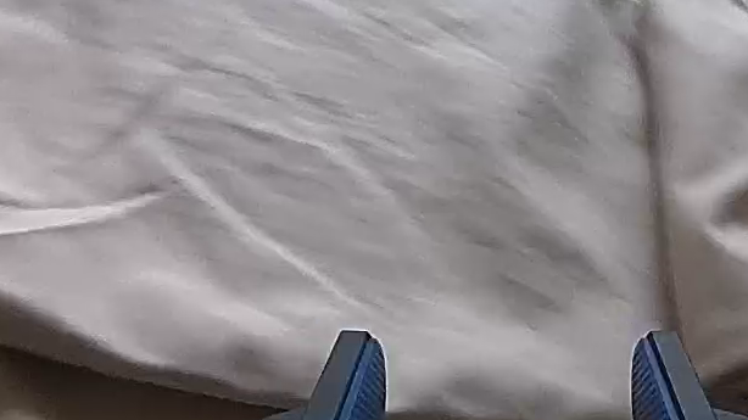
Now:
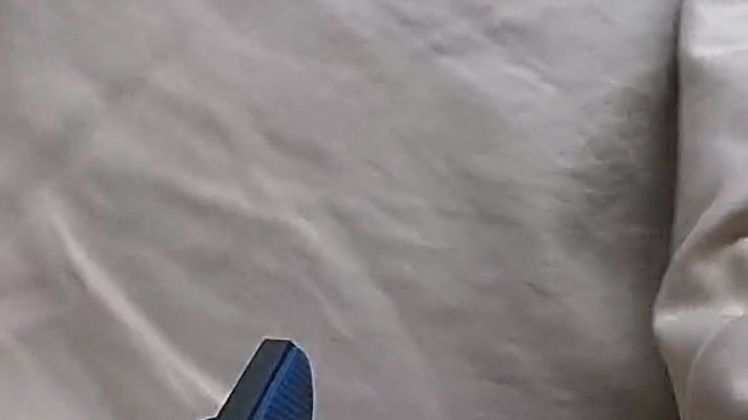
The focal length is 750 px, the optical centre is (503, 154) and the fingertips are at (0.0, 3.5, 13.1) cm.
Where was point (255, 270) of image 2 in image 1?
[299, 175]
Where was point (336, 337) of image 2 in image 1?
[357, 217]
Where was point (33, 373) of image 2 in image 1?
[147, 236]
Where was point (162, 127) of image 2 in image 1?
[223, 88]
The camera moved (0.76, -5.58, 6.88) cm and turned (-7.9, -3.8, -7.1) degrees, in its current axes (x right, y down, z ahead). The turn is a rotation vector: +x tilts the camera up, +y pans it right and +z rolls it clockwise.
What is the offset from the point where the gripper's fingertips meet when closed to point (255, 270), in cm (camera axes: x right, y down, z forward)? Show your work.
Match in image 1: (299, 175)
Lens distortion: small
With the camera's turn undone = (299, 175) rotated by (7.9, 3.8, 7.1) degrees = (355, 50)
Parallax in y = 50 - 270 = -220 px
Pixels from centre = 50 - 154 = -104 px
Depth = (focal length * move down - pixels from centre * move ahead) / parallax = (750 * (-5.58) - (-104) * 6.88) / (-220) = (-4185 - (-715.52)) / (-220) = -3469.48 / (-220) = 15.8 cm
Right of the camera ~ -5.5 cm
Down from the camera ~ 2.6 cm
From the fingertips = (right, down, depth) - fingertips = (-5.5, 2.6, 15.8) - (0.0, 3.5, 13.1) = (-5.5, -0.9, 2.7) cm
Would closing now pinch that exact spot? no
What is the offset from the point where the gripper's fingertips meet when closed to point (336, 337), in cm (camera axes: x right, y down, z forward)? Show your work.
Match in image 1: (357, 217)
Lens distortion: small
With the camera's turn undone = (357, 217) rotated by (7.9, 3.8, 7.1) degrees = (408, 98)
Parallax in y = 98 - 337 = -239 px
Pixels from centre = 98 - 154 = -56 px
Depth = (focal length * move down - pixels from centre * move ahead) / parallax = (750 * (-5.58) - (-56) * 6.88) / (-239) = (-4185 - (-385.28)) / (-239) = -3799.72 / (-239) = 15.9 cm
Right of the camera ~ -3.7 cm
Down from the camera ~ 4.0 cm
From the fingertips = (right, down, depth) - fingertips = (-3.7, 4.0, 15.9) - (0.0, 3.5, 13.1) = (-3.7, 0.5, 2.8) cm
Would closing now pinch that exact spot? no
